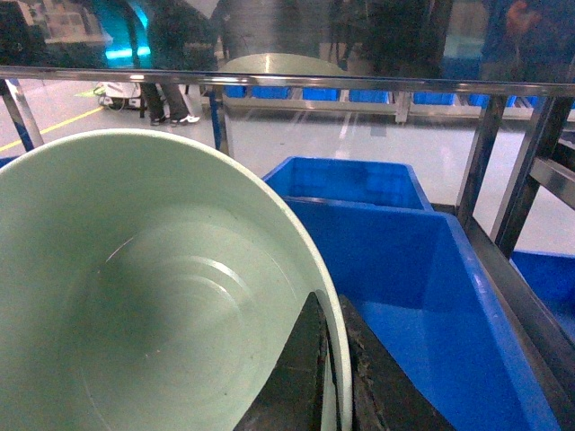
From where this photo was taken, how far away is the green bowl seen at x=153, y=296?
approx. 128 millimeters

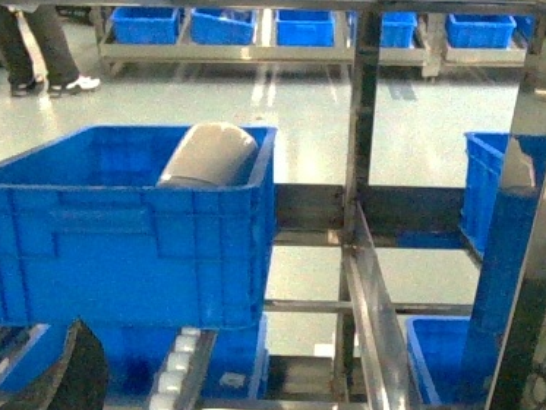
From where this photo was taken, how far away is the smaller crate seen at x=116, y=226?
approx. 619 millimeters

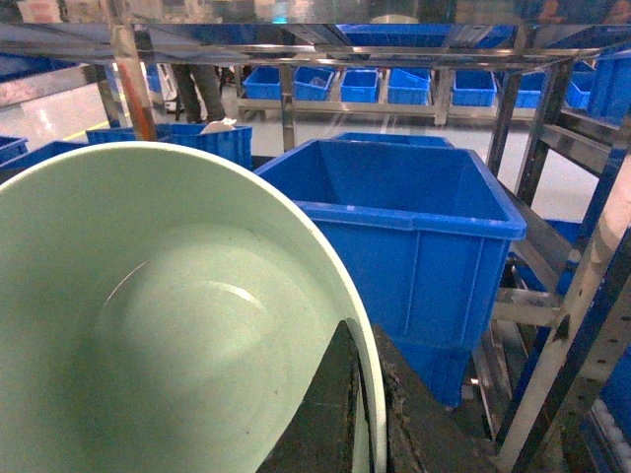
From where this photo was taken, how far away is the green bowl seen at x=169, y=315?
approx. 126 millimeters

